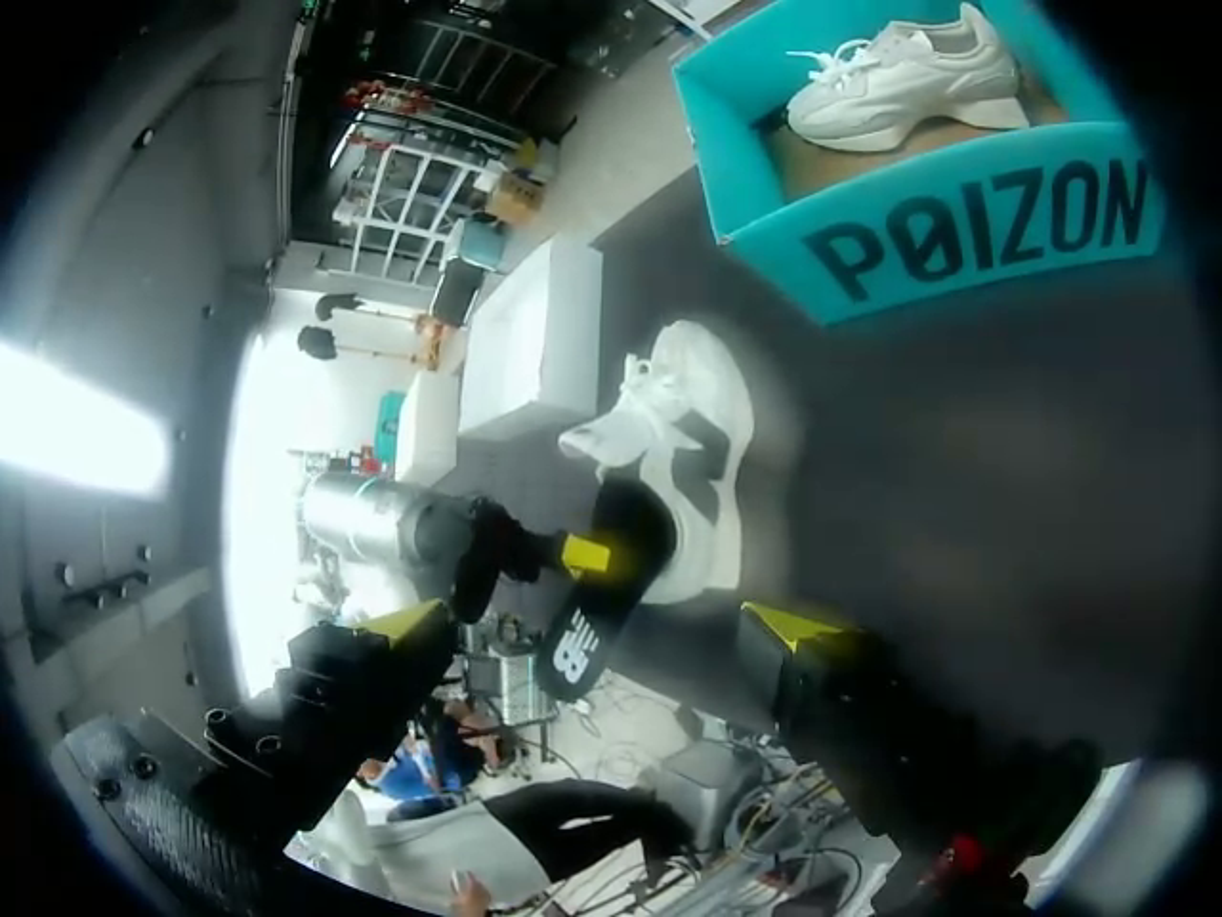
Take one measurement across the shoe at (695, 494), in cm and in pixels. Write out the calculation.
Real span ~ 23.6 cm
Endpoints: (625, 364), (739, 574)
Span in the image = sqrt((739 - 625)**2 + (574 - 364)**2) = 239 px
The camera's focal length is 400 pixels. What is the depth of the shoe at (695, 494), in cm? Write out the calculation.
Depth = focal length * real span / span in the image = 400 * 23.6 / 239 = 39.5 cm
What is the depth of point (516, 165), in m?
2.628
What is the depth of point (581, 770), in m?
1.745
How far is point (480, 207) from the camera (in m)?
3.548
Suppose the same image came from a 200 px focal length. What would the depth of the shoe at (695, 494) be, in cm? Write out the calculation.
Depth = focal length * real span / span in the image = 200 * 23.6 / 239 = 19.7 cm
